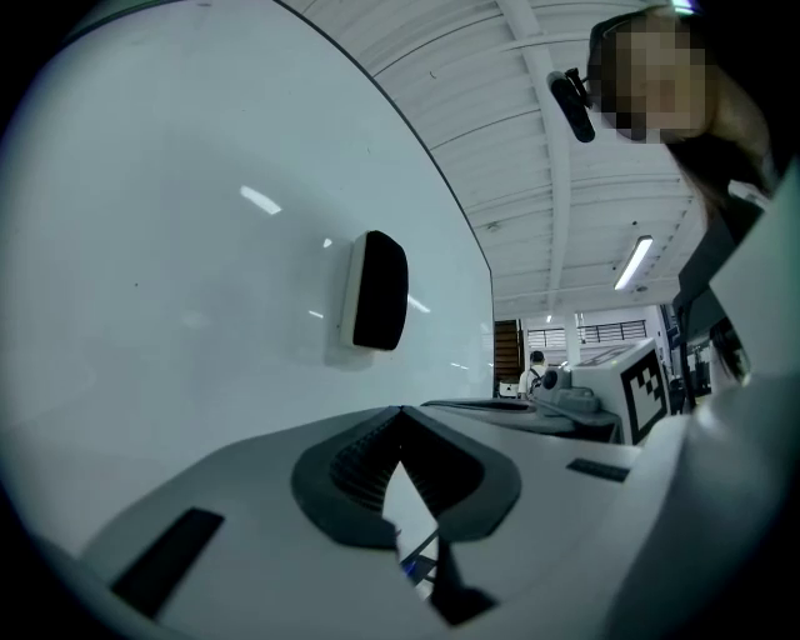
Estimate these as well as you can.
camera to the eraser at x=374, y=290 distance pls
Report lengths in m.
0.168 metres.
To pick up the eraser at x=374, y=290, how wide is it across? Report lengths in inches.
2.4 inches.
